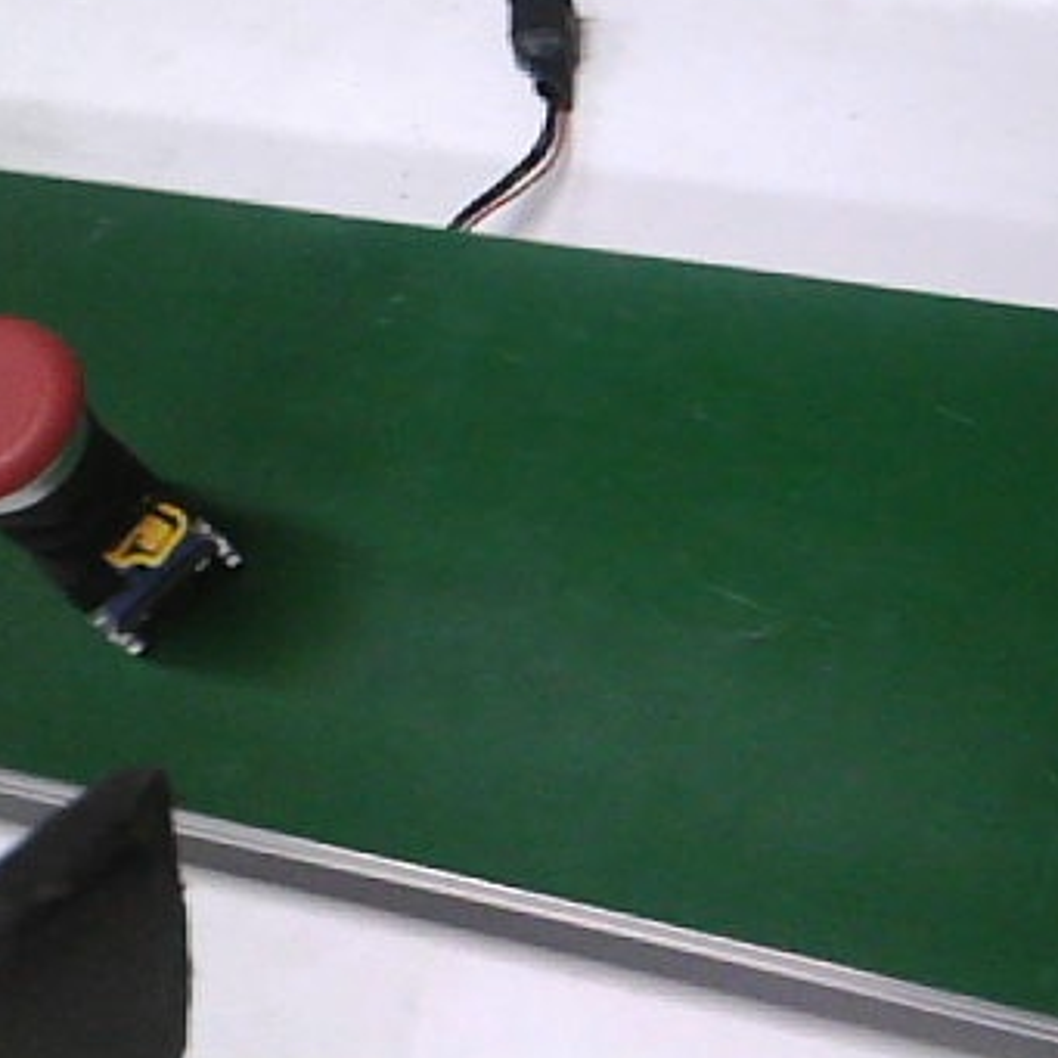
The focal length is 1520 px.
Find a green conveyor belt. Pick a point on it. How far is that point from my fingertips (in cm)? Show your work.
Where the fingertips would meet: pixel (712, 880), depth: about 11.7 cm
Green conveyor belt: pixel (783, 612), depth: about 31.1 cm
Forward = object depth - fingertip depth = 31.1 - 11.7 = 19.4 cm
Right of the fingertips: about 2.0 cm
Down from the fingertips: about -0.1 cm
Straight-line distance = sqrt(forward^2 + right^2 + down^2) = sqrt(19.4^2 + 2.0^2 + (-0.1)^2) = 19.5 cm
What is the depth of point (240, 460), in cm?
34.3
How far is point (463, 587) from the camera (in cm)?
32.3
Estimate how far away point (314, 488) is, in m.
0.338
